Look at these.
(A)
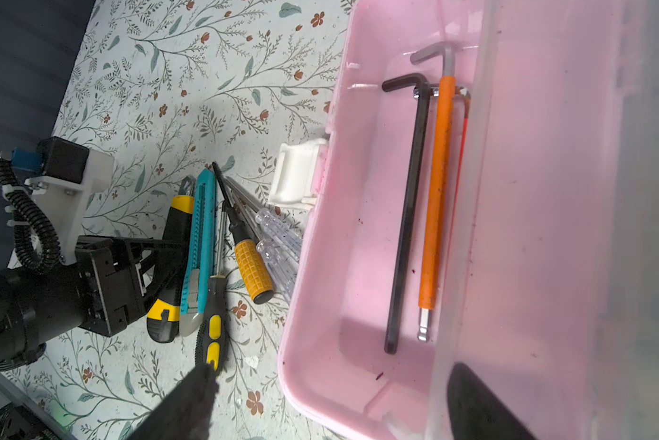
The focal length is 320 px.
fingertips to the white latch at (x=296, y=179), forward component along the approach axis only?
approximately 0.165m
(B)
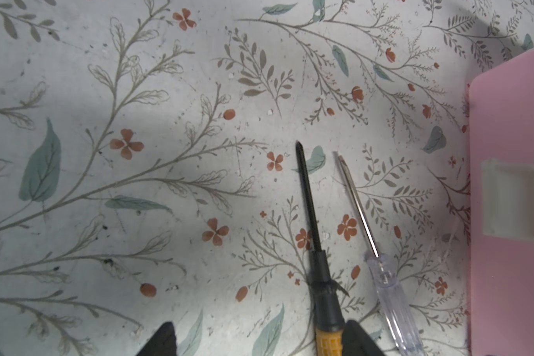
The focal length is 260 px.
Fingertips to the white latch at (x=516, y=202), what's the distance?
approximately 0.198m
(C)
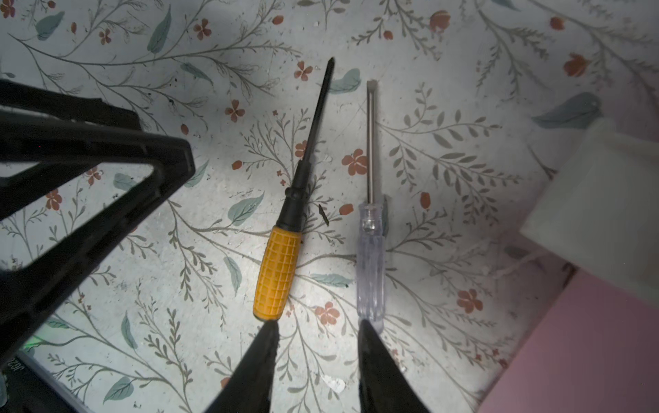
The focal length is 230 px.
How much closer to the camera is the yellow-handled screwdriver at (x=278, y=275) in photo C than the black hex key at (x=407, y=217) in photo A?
0.099m
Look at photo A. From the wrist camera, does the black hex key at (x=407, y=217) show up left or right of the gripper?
right
